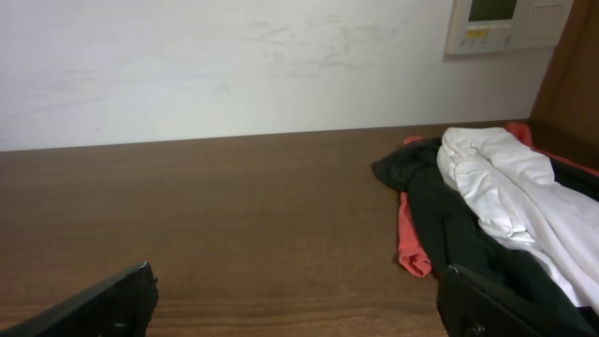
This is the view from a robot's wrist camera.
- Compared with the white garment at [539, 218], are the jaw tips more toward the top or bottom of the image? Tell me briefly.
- The jaw tips are nearer the bottom of the image than the white garment at [539, 218].
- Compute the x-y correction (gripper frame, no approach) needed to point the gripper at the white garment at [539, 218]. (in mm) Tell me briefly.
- Go 251 millimeters to the right and 107 millimeters down.
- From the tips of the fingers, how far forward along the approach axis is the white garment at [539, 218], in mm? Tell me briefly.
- Still 192 millimeters.
